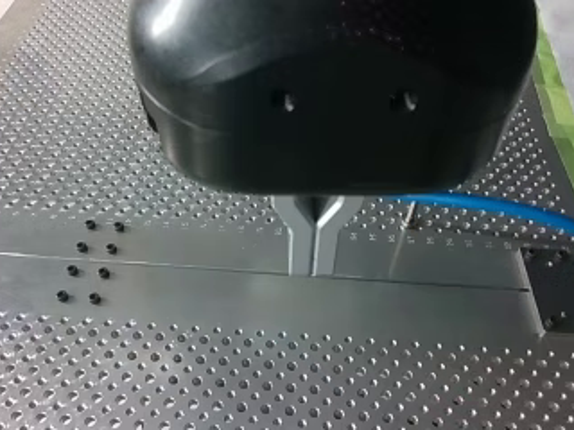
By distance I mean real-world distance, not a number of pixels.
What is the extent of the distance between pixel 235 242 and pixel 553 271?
0.320m

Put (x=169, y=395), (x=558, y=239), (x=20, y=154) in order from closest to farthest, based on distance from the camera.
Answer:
(x=169, y=395), (x=558, y=239), (x=20, y=154)

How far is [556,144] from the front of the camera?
69.1 cm

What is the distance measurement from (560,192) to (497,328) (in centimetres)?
21.6

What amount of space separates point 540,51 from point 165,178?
59.6 cm

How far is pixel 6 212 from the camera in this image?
577 mm

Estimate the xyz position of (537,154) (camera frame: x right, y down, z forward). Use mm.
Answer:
(304, -73, 675)

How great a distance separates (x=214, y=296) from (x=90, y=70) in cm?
42.2

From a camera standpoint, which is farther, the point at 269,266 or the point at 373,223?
the point at 373,223

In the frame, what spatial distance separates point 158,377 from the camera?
0.459m

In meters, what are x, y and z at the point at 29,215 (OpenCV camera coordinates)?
(-0.273, 0.001, 0.574)

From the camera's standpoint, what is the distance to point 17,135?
0.662m

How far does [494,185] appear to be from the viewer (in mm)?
636

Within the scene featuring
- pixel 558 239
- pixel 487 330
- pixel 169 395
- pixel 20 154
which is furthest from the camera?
pixel 20 154

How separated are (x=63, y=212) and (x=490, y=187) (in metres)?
0.477

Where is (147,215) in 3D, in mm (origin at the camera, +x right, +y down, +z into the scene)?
(-149, 1, 582)

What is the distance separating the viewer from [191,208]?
0.593 meters

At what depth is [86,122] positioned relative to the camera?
0.683 metres

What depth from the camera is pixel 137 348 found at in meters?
0.476

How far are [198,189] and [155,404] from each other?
0.253m

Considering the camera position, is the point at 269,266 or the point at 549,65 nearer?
the point at 269,266

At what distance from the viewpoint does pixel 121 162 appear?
0.637m

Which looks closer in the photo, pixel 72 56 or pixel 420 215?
pixel 420 215
